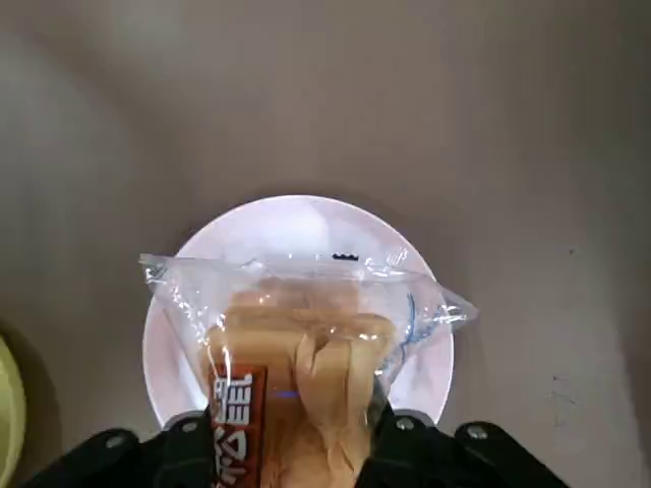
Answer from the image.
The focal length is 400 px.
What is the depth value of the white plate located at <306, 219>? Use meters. 0.247
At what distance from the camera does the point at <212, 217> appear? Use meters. 0.262
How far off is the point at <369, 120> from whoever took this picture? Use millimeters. 263
